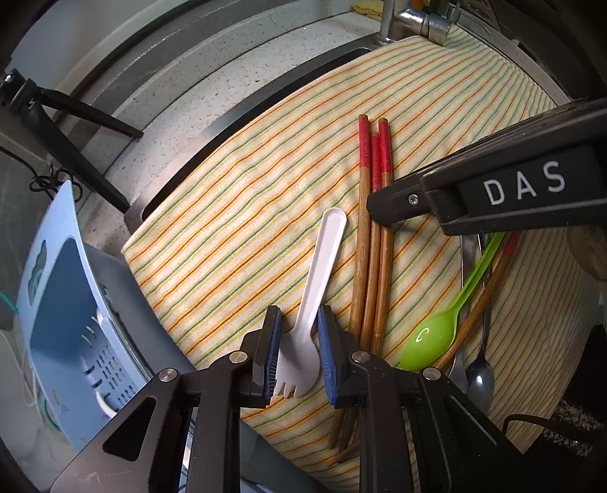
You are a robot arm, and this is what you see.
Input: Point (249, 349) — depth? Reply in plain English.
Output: About 8.6 cm from the camera.
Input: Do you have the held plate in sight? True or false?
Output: False.
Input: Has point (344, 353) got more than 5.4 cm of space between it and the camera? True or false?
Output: True.
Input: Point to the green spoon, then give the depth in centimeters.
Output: (428, 337), 10.7 cm
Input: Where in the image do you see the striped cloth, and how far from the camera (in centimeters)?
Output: (235, 227), 13.6 cm
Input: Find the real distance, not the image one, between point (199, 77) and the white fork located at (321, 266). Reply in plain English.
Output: 28.4 cm or so.
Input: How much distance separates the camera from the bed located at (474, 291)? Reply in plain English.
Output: This photo doesn't show any bed.
